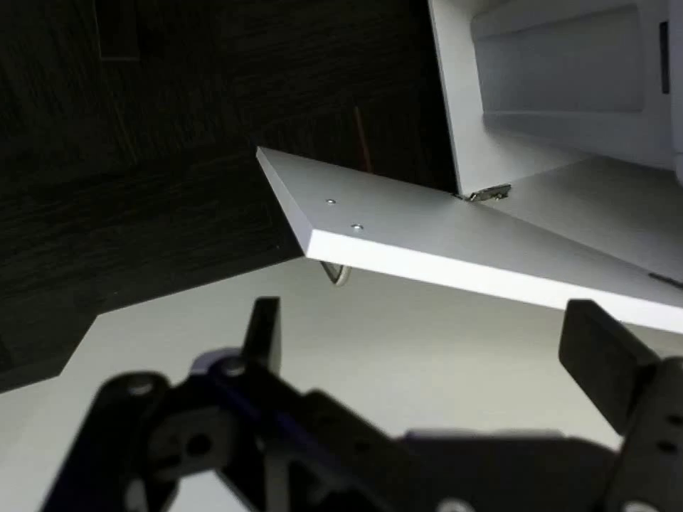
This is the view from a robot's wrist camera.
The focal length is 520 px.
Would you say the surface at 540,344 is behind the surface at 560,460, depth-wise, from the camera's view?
yes

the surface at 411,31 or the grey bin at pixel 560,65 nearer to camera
The grey bin at pixel 560,65 is in front.

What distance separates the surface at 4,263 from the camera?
Somewhere near 1.156 metres.

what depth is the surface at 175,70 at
Looks like 1.109 metres.

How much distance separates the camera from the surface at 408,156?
The depth is 1.286 metres.

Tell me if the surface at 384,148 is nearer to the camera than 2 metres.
yes

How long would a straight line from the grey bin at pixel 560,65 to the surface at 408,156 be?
The distance is about 0.626 metres.

